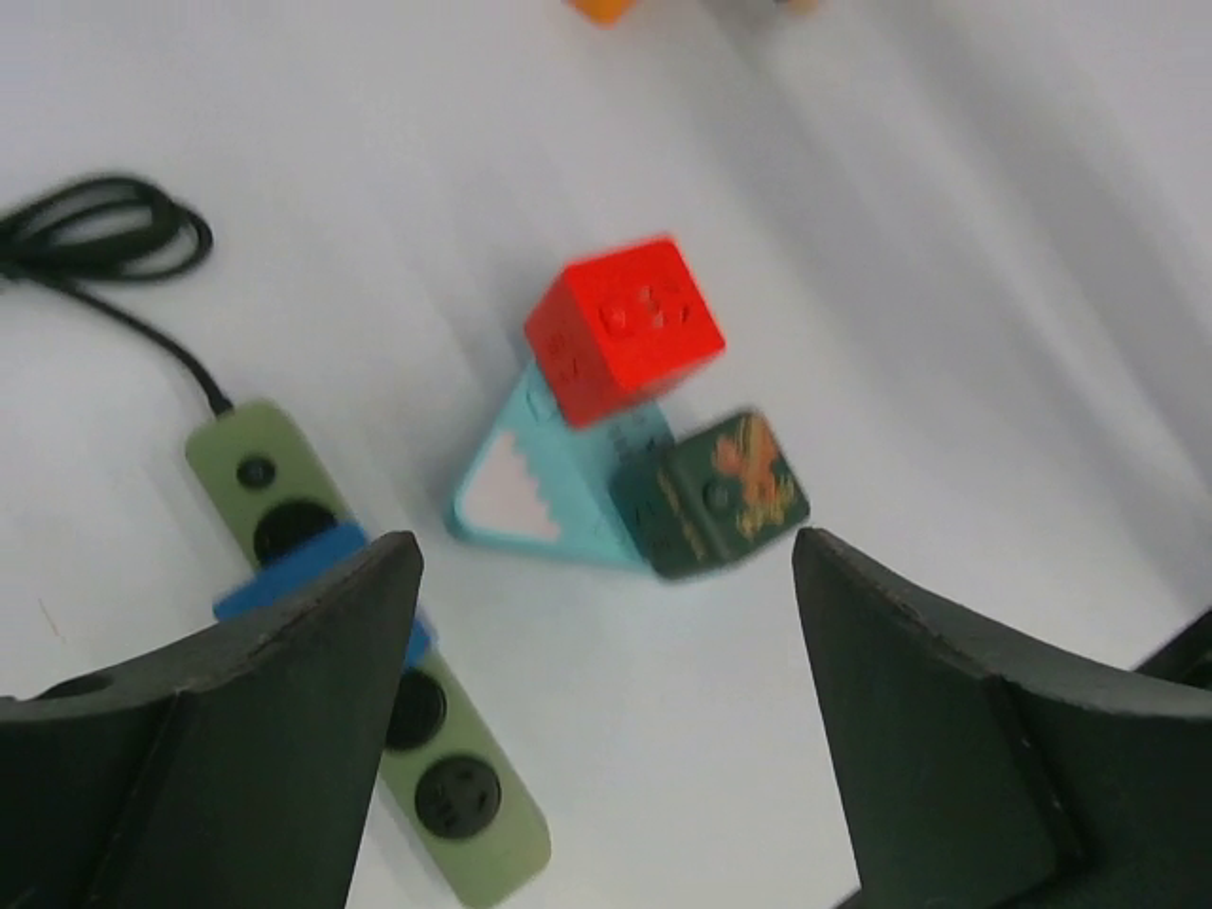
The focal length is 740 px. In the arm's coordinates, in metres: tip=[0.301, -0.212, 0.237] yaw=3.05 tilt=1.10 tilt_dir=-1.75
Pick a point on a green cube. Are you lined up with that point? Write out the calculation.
Green cube: pixel (705, 500)
Going straight down, the gripper lands at: (531, 590)
Offset right in the image ≈ 0.063 m
Offset up in the image ≈ 0.032 m
Image right, in the arm's axes = (cos(yaw), sin(yaw)) = (cos(3.05), sin(3.05)) = (-0.996, 0.091)
Image up, in the arm's axes = (-sin(yaw), cos(yaw)) = (-0.091, -0.996)
Move = offset right · image right + offset up · image up = 0.063 · (-0.996, 0.091) + 0.032 · (-0.091, -0.996) = (-0.066, -0.026) m
Goal = tip + move = (0.301, -0.212) + (-0.066, -0.026) = (0.235, -0.238) m
Distance to move = √((-0.066)² + (-0.026)²) = 0.071 m
Lined up (within 0.02 m)? 0.071 ≥ 0.02, so no
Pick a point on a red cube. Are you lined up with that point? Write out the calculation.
Red cube: pixel (620, 330)
Going straight down, the gripper lands at: (531, 590)
Offset right in the image ≈ 0.028 m
Offset up in the image ≈ 0.101 m
Image right, in the arm's axes = (cos(yaw), sin(yaw)) = (cos(3.05), sin(3.05)) = (-0.996, 0.091)
Image up, in the arm's axes = (-sin(yaw), cos(yaw)) = (-0.091, -0.996)
Move = offset right · image right + offset up · image up = 0.028 · (-0.996, 0.091) + 0.101 · (-0.091, -0.996) = (-0.037, -0.098) m
Goal = tip + move = (0.301, -0.212) + (-0.037, -0.098) = (0.264, -0.310) m
Distance to move = √((-0.037)² + (-0.098)²) = 0.105 m
Lined up (within 0.02 m)? 0.105 ≥ 0.02, so no
